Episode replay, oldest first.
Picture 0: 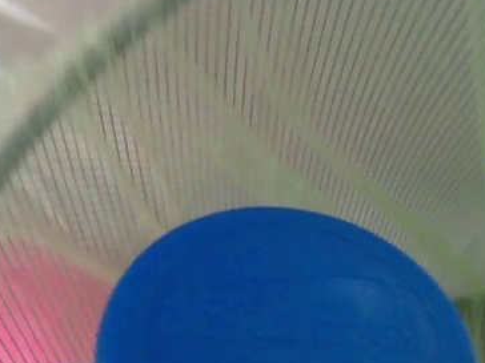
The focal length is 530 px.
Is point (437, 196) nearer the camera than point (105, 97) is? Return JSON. {"result": false}
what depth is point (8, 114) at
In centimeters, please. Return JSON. {"result_cm": 16.5}
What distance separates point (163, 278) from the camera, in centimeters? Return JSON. {"result_cm": 6.6}
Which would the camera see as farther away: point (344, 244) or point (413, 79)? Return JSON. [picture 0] {"result": "point (413, 79)"}
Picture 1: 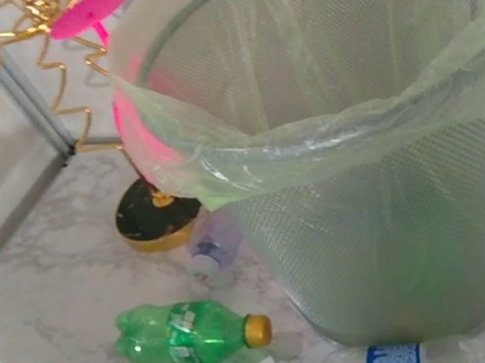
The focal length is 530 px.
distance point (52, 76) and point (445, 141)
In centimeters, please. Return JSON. {"result_cm": 72.3}
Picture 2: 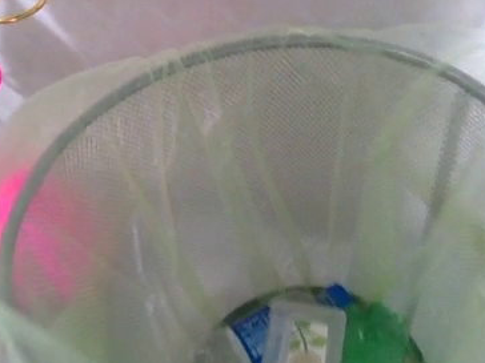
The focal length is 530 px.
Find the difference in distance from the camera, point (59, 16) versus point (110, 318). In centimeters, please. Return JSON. {"result_cm": 14.2}
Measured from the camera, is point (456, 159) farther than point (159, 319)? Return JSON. {"result": false}
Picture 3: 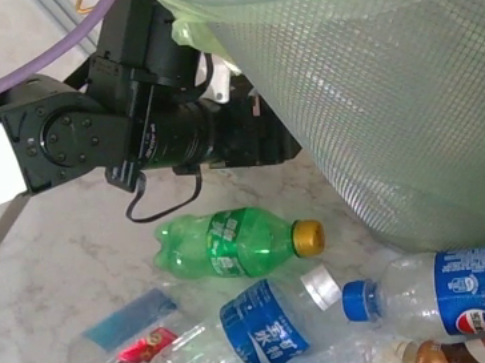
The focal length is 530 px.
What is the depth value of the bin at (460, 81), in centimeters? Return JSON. {"result_cm": 23.7}
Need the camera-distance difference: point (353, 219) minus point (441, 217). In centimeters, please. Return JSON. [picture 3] {"result_cm": 13.4}
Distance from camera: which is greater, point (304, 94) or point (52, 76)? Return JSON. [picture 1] {"result": "point (52, 76)"}
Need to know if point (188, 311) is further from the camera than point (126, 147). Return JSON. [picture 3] {"result": true}
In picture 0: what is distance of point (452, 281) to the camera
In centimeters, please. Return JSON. {"result_cm": 30.6}
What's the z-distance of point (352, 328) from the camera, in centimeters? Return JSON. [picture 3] {"result_cm": 38.4}
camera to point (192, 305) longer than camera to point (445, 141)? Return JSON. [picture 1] {"result": true}
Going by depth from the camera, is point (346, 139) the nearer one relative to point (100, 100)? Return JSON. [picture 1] {"result": true}
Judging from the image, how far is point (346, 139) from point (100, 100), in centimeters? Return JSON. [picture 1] {"result_cm": 66.7}
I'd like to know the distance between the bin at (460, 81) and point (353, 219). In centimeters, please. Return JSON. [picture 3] {"result_cm": 24.5}
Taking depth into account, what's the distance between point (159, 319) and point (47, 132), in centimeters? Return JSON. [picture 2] {"result_cm": 18.0}
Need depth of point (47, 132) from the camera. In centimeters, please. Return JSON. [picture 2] {"result_cm": 29.5}
